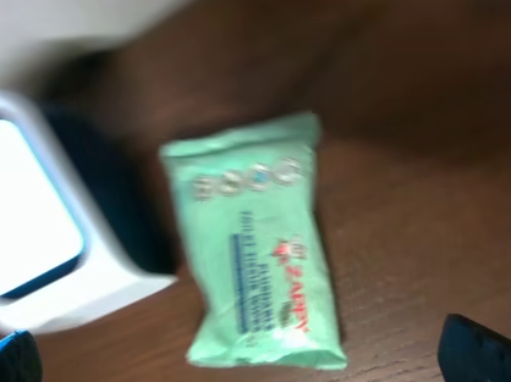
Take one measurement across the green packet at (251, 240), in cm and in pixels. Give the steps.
Actual span ≈ 13.5 cm
Endpoints: (238, 128), (267, 364)
Span in pixels = √((267 - 238)² + (364 - 128)²) = 238 px
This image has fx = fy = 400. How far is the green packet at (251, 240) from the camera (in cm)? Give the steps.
Depth = focal length · actual span / span in pixels = 400 · 13.5 / 238 = 22.7 cm
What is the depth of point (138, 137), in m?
0.255
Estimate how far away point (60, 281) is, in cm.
19.4
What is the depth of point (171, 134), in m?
0.246
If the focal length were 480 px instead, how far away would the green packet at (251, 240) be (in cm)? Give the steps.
Depth = focal length · actual span / span in pixels = 480 · 13.5 / 238 = 27.2 cm
